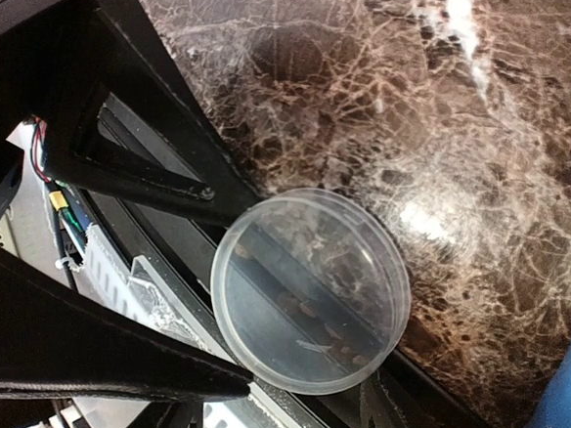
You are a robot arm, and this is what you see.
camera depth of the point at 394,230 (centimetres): 8.3
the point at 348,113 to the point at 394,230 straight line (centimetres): 3.2
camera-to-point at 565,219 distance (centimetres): 5.7
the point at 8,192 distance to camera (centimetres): 7.7
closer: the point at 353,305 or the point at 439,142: point at 439,142
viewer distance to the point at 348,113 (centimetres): 8.4
